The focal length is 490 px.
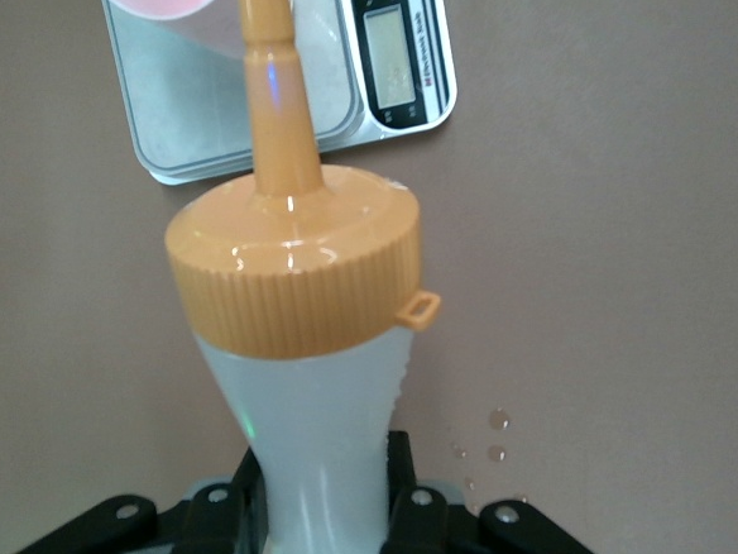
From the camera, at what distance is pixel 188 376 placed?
35.9 cm

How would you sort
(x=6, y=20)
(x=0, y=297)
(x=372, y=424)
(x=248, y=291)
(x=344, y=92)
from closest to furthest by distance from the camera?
(x=248, y=291) < (x=372, y=424) < (x=344, y=92) < (x=6, y=20) < (x=0, y=297)

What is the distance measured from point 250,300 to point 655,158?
0.284m

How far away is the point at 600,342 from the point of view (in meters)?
0.302

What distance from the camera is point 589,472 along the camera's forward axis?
314mm

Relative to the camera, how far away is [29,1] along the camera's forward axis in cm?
34.5

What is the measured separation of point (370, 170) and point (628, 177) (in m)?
0.155

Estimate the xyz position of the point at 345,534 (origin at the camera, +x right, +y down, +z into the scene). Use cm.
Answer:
(-0.6, 6.8, 12.8)

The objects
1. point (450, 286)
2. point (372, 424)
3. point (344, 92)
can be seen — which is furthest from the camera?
point (450, 286)

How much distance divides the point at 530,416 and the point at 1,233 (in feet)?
1.352

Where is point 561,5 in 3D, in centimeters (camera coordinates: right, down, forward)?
(11.2, -15.8, 28.3)

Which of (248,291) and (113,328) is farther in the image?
(113,328)

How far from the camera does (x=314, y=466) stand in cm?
11.4

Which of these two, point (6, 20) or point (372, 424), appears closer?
point (372, 424)

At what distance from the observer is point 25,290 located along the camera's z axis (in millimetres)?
376

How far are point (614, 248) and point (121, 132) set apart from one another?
33.8 cm

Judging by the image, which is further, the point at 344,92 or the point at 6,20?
the point at 6,20

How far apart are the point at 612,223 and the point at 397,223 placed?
247 mm

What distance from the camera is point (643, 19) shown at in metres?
0.276

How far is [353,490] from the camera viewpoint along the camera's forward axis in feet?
0.397

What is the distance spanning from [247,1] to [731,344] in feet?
1.067

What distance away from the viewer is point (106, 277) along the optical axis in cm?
36.2

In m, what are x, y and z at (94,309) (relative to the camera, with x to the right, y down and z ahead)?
(-0.208, 0.024, 0.367)
